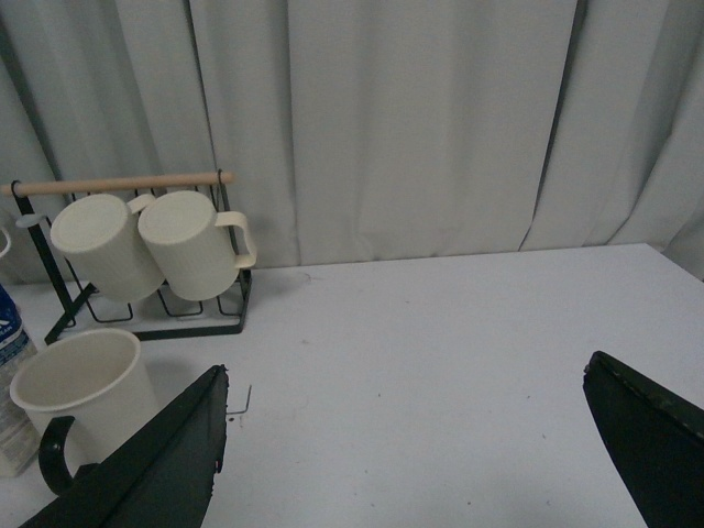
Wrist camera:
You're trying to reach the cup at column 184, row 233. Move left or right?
left
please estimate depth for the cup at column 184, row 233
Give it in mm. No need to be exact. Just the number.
423
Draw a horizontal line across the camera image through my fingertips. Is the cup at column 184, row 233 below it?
no
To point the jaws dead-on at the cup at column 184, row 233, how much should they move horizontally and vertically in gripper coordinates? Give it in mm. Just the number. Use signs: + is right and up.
(-172, -113)
